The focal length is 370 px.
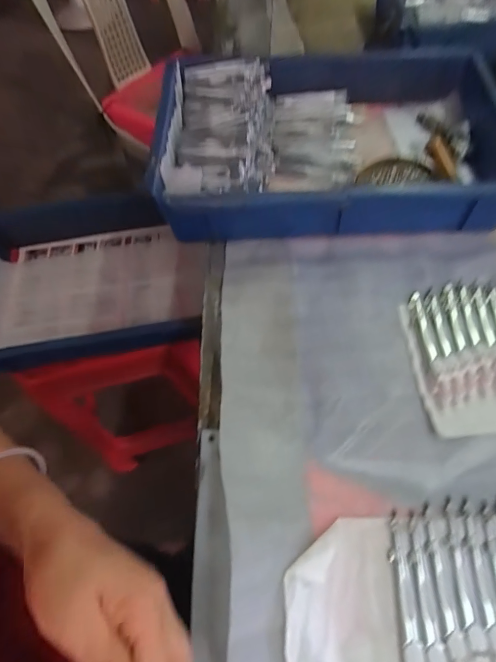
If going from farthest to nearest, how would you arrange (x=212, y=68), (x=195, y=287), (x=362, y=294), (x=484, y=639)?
(x=195, y=287), (x=212, y=68), (x=362, y=294), (x=484, y=639)

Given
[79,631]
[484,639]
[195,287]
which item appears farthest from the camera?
[195,287]

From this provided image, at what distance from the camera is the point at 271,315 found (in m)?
0.403

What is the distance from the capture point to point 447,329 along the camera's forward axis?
371mm

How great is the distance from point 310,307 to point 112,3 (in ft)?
3.904

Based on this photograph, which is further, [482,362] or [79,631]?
[482,362]

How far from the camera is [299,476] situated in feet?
1.006

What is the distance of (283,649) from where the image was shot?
0.780 ft

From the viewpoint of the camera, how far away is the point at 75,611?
20.4 centimetres

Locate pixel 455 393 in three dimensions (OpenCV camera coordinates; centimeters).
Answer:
(20.0, 6.0, 33.2)

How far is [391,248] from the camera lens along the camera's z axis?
1.446 feet

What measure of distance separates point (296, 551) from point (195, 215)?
0.344m

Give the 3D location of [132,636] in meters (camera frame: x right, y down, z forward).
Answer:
(-0.063, 0.170, 0.200)

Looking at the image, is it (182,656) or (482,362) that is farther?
(482,362)

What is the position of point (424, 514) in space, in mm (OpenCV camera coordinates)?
(151, 157, 291)

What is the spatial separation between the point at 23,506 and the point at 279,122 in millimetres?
534

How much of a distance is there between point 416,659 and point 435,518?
0.324 ft

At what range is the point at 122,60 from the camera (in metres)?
1.221

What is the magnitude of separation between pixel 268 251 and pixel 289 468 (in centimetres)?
25.5

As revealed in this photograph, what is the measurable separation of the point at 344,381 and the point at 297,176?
0.297 metres

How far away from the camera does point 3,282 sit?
676 mm

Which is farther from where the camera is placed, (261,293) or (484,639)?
(261,293)

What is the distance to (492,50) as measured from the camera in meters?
0.563
